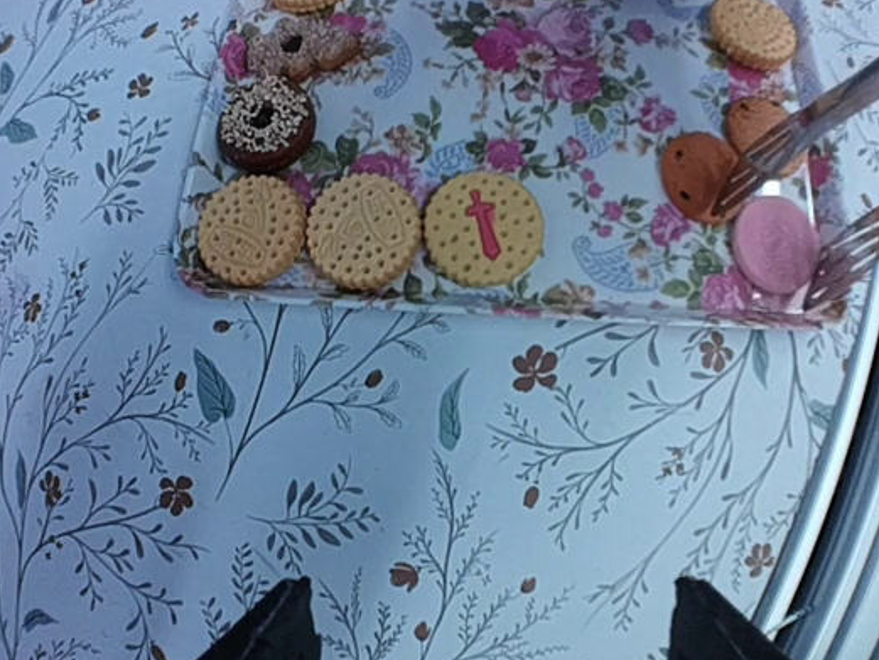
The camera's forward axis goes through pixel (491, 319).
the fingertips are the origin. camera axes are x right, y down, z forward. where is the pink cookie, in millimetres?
(126, -86, 141)
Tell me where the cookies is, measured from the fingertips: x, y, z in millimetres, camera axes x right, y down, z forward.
(-51, -87, 128)
